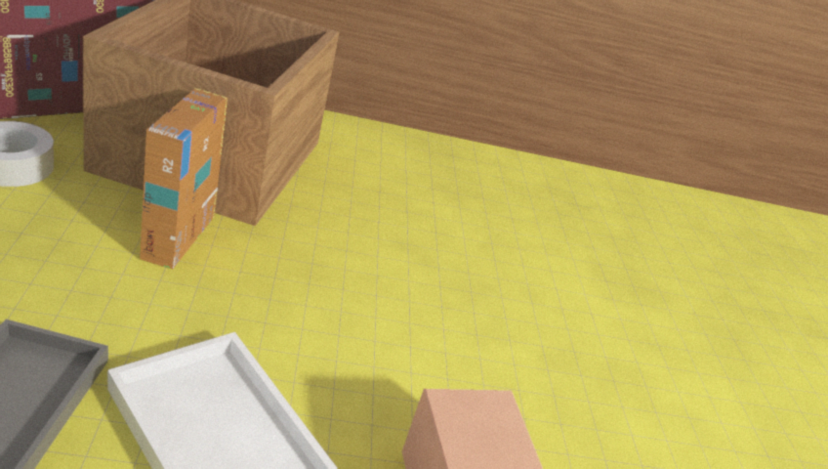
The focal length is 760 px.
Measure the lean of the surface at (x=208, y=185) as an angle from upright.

0 degrees.

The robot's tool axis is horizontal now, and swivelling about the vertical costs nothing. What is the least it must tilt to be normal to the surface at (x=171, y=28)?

0 degrees.

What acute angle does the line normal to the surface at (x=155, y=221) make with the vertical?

90 degrees.

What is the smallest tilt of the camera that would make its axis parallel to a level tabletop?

32 degrees.

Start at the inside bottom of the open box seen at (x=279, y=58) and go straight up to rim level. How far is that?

9 centimetres.

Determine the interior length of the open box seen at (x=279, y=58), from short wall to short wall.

12 centimetres.

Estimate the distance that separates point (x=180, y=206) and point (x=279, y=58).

20 centimetres.

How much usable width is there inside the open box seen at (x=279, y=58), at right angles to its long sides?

11 centimetres.

